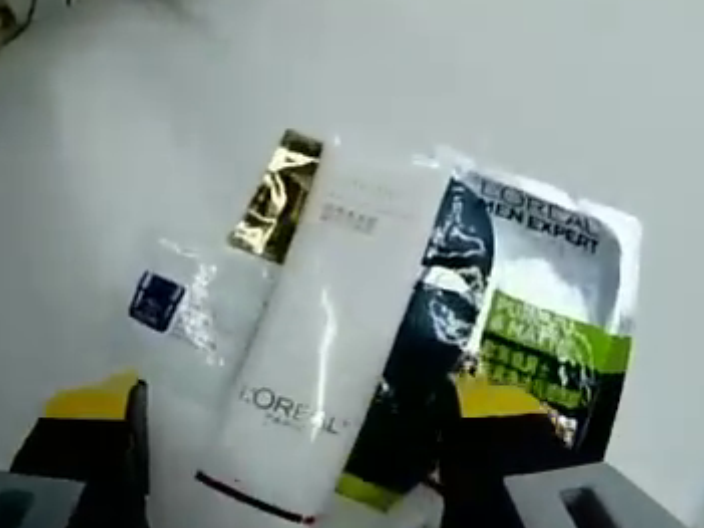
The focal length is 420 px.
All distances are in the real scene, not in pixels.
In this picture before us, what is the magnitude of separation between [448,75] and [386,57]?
39 mm

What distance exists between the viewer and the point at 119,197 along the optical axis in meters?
0.188

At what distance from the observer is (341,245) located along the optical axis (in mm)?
163

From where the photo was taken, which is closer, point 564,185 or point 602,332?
point 602,332

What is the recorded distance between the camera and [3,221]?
0.585ft

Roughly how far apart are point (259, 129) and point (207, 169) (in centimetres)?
3.5

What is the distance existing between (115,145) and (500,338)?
0.707 ft

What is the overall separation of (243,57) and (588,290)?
23.1 centimetres

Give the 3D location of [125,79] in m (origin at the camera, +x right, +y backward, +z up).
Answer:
(-0.143, -0.223, 0.114)

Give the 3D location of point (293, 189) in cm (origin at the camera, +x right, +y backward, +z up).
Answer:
(-2.7, -19.1, 3.4)

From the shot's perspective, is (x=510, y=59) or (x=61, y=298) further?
(x=510, y=59)

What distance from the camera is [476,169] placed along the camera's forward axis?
0.659 feet

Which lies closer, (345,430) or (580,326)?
(345,430)

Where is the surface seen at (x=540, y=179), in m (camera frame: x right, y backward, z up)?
(0.099, -0.202, 0.040)

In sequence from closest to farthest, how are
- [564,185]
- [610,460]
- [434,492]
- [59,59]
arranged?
[434,492] → [610,460] → [564,185] → [59,59]

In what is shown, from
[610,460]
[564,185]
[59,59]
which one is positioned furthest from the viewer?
[59,59]

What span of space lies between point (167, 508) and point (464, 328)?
137 millimetres

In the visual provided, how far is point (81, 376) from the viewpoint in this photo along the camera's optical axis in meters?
0.153

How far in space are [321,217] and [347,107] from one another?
8.0 centimetres

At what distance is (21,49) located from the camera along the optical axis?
0.240m

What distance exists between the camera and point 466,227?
0.602ft

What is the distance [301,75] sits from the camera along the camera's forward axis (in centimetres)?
22.4

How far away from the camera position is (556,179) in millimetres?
202
